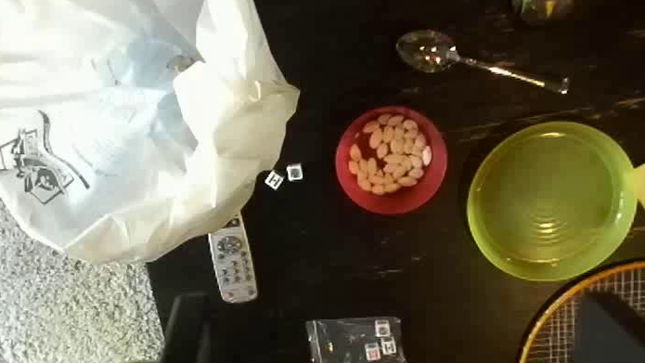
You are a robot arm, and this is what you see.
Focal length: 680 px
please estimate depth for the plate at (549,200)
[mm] 811 mm.
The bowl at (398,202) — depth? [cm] 81.3 cm.
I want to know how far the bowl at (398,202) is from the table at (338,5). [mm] 234 mm.
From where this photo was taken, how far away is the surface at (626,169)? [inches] 31.1 in.
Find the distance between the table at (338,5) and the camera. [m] 0.772 m.
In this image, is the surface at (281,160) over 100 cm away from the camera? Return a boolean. False
